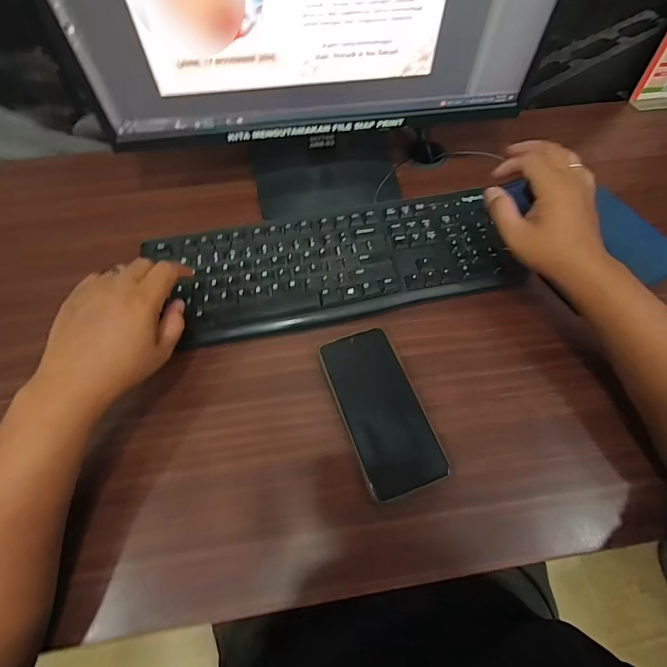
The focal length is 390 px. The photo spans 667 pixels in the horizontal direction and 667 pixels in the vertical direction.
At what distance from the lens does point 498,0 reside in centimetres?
38.8

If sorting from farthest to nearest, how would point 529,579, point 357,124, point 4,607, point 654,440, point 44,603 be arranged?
1. point 529,579
2. point 357,124
3. point 654,440
4. point 44,603
5. point 4,607

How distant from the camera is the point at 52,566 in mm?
292

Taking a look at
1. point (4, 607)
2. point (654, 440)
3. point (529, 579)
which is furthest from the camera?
point (529, 579)

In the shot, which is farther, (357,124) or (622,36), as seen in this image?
(622,36)

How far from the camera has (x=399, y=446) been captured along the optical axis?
36.1 cm

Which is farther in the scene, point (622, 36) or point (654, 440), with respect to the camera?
point (622, 36)

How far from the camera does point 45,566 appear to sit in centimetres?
28.4

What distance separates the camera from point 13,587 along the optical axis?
260 mm

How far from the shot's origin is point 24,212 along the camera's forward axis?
526mm

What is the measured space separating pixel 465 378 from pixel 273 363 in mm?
201

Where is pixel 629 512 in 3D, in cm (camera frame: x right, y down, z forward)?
(26.4, 16.0, 34.6)

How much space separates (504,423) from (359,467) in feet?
0.494

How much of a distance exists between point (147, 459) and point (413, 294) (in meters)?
0.319

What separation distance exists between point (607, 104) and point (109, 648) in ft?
4.658

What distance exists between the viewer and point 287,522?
0.337m

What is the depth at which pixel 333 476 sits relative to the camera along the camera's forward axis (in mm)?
354

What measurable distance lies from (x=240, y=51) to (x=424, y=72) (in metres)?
0.201

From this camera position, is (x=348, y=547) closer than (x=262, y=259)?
Yes

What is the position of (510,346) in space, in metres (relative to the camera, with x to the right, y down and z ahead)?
(0.195, 0.015, 0.427)

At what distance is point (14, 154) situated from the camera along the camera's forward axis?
0.571 meters

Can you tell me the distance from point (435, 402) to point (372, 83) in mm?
359

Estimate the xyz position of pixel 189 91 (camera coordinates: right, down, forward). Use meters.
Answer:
(-0.152, -0.257, 0.410)
